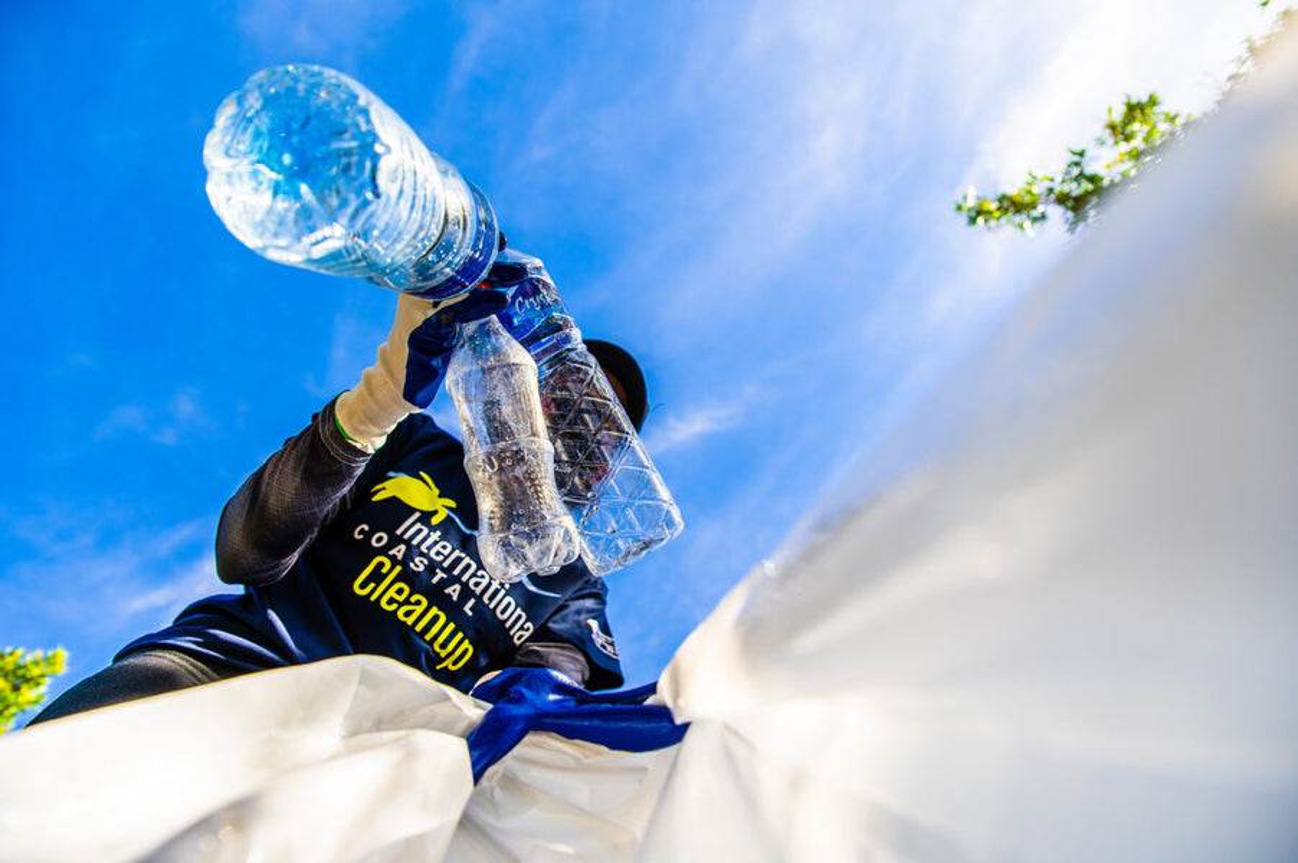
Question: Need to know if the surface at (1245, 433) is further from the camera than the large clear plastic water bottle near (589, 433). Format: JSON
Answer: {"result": false}

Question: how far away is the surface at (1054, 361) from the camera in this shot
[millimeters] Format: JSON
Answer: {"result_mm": 218}

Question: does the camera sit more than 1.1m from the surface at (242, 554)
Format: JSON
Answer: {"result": false}

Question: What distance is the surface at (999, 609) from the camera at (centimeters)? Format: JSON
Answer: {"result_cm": 23.7}

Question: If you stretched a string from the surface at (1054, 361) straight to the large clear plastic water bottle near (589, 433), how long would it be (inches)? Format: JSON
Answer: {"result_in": 15.5}

